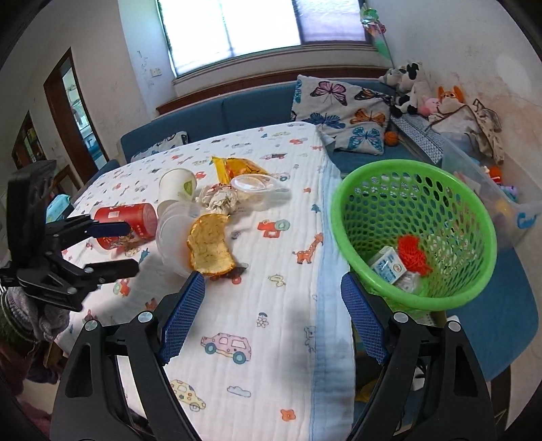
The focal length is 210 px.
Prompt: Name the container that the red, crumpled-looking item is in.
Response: The red item is in the round green basket.

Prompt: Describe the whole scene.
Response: A table with a colourful children's print cover holds a cluster of mixed items, with a round green tub at its right side. Behind it is a dark blue bench with patterned cushions and soft toys below a window. Dark gripper fingers show at the bottom, and another dark mechanical device is at the left.

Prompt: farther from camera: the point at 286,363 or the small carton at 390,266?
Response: small carton at 390,266

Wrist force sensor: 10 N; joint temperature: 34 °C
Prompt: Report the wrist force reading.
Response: 10 N

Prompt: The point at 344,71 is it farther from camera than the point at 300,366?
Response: yes

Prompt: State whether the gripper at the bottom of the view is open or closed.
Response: Open

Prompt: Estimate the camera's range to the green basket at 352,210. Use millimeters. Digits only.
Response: 330

